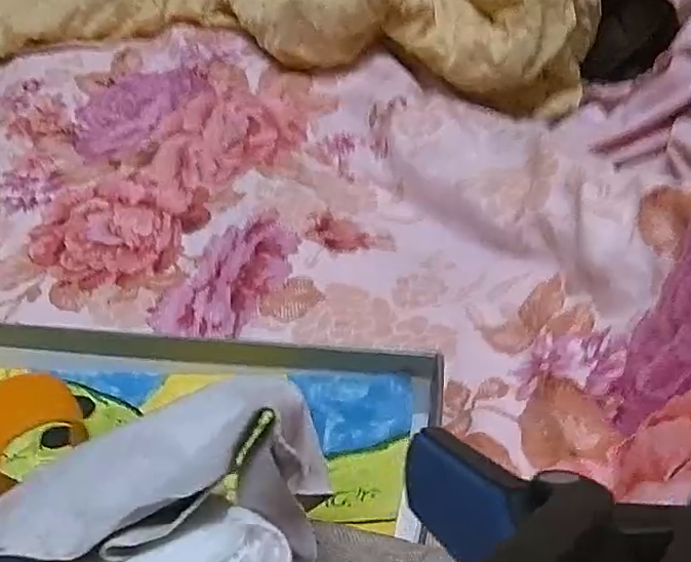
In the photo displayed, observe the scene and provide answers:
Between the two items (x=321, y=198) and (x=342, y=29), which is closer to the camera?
(x=321, y=198)

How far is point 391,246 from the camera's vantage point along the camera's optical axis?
0.50 m

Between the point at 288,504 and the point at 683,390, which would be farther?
the point at 683,390

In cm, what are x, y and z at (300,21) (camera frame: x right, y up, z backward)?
(-3.4, 22.6, -64.0)

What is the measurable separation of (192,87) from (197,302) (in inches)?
10.36

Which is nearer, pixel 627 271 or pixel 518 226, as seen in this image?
pixel 627 271

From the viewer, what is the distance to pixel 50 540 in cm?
20.8

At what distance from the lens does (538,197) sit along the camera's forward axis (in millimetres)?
441

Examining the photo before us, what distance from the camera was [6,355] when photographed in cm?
41.6

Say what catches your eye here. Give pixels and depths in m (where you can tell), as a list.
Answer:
- tray [170, 334]
- grey cloth [181, 474]: 0.210 m

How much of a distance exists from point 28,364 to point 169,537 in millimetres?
251

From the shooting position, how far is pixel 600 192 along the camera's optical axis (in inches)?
16.17

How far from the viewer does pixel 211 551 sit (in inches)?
7.50

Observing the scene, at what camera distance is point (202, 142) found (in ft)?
2.02

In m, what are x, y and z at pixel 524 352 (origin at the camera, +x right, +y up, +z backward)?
(0.094, -0.037, -0.387)

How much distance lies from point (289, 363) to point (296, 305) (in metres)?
0.07

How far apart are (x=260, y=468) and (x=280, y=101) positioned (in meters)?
0.50

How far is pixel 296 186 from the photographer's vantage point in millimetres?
536
